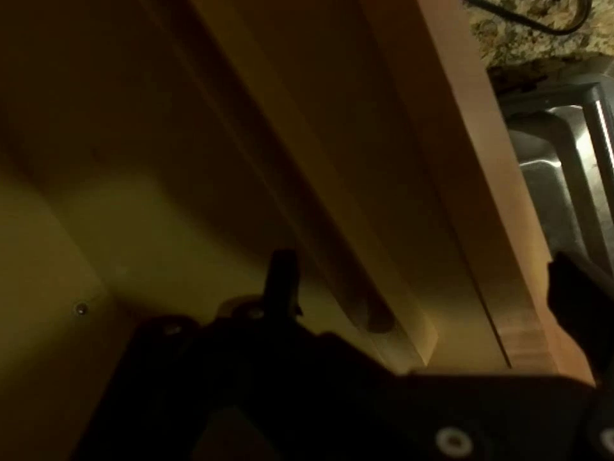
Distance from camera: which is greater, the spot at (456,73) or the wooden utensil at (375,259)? The wooden utensil at (375,259).
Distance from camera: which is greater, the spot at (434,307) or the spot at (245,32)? The spot at (434,307).
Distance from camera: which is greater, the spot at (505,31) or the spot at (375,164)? The spot at (505,31).
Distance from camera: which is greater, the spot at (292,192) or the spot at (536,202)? The spot at (536,202).
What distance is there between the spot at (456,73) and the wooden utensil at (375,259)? ~3.1 inches.
